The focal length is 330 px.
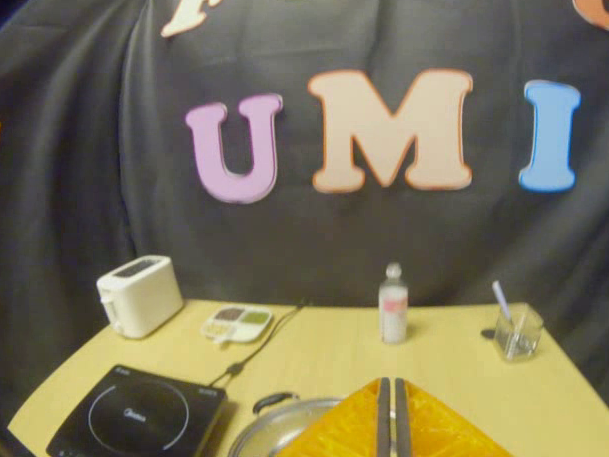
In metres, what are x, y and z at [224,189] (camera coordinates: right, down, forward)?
(-0.221, -0.118, 0.850)

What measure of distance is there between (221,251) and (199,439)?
612mm

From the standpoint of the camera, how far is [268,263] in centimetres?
88.3

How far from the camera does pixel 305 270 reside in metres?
0.858

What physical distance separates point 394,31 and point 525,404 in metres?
0.946

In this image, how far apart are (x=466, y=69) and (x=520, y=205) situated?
41.1cm

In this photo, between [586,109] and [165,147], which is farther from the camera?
[165,147]

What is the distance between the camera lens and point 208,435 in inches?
15.31

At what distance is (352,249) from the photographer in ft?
2.636

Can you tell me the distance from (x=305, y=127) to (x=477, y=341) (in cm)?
69.3

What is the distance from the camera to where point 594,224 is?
57.7cm

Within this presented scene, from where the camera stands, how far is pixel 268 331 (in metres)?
0.762

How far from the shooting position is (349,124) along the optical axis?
71.6cm

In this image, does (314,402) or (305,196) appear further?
(305,196)

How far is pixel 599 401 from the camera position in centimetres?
29.8

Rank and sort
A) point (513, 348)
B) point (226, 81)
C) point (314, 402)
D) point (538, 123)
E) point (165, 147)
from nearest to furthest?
point (314, 402) → point (513, 348) → point (538, 123) → point (226, 81) → point (165, 147)

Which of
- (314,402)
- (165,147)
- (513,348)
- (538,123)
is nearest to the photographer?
(314,402)

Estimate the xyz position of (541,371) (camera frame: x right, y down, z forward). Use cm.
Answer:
(43.7, 31.9, 43.5)

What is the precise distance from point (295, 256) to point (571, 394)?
29.11 inches

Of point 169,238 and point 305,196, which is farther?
point 169,238

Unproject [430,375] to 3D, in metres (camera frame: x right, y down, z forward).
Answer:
(0.225, 0.321, 0.519)

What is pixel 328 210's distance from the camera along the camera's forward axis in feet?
2.591

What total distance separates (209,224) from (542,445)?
3.107ft
